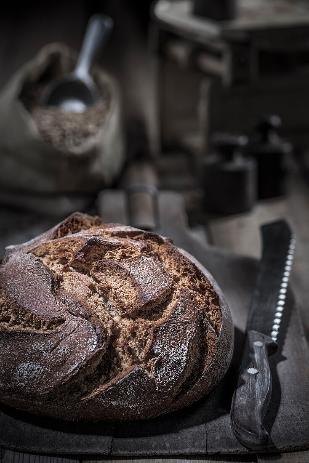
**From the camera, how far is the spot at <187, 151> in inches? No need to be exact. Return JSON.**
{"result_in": 58}

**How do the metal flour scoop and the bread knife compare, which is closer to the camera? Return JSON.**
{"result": "bread knife"}

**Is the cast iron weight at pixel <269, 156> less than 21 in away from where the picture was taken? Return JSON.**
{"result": false}

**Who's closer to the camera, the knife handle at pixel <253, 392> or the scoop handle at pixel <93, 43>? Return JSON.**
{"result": "knife handle"}

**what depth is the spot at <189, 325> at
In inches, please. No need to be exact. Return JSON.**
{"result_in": 28}

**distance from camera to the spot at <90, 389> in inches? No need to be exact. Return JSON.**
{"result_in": 27}

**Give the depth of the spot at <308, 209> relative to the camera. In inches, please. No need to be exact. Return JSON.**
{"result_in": 44}

